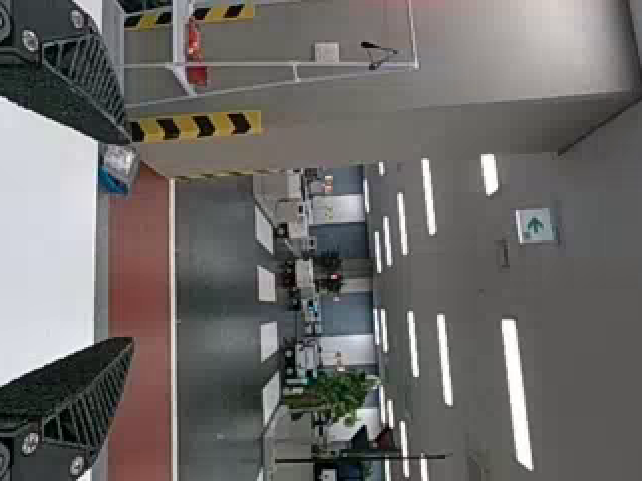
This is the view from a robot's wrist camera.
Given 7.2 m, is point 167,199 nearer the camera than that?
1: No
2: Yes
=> 2
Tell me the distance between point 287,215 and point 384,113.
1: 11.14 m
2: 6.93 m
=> 2
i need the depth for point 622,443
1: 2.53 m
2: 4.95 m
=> 1
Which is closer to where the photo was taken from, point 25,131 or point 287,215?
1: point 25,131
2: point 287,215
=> 1
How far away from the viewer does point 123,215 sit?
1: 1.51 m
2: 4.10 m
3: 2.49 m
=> 3
